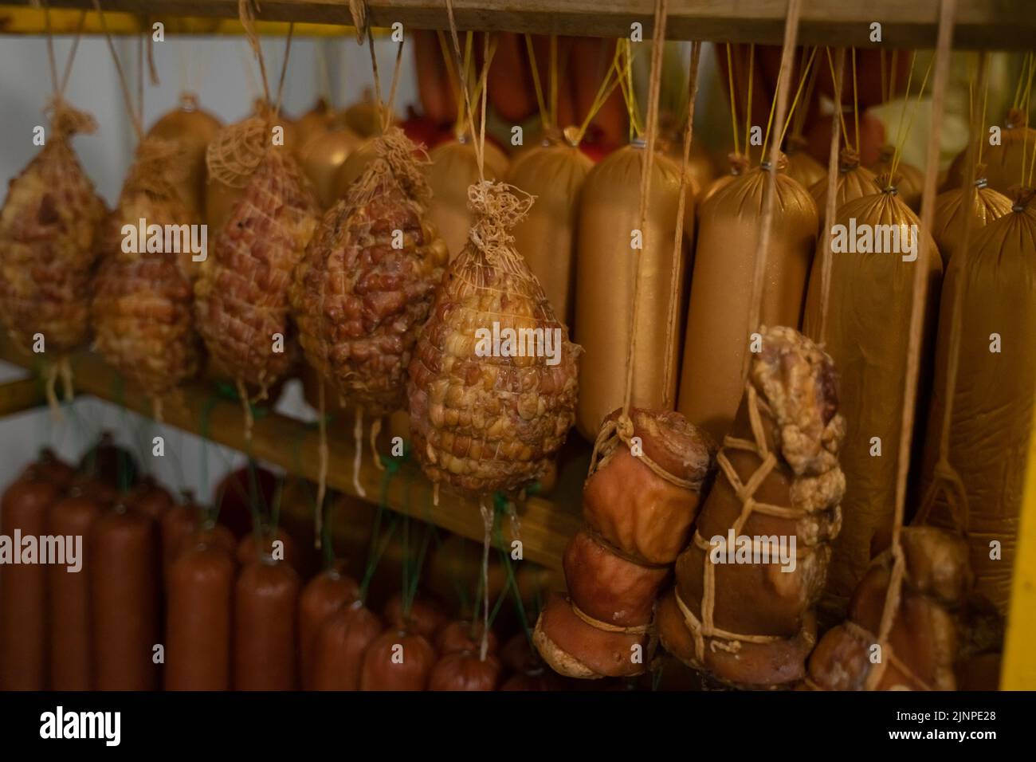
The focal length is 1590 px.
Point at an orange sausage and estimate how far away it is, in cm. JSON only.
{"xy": [71, 595], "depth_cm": 159.7}
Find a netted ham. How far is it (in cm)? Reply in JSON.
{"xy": [491, 364], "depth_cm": 116.1}
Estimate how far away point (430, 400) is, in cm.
118.0
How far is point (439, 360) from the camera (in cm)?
117.3
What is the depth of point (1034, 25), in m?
0.999
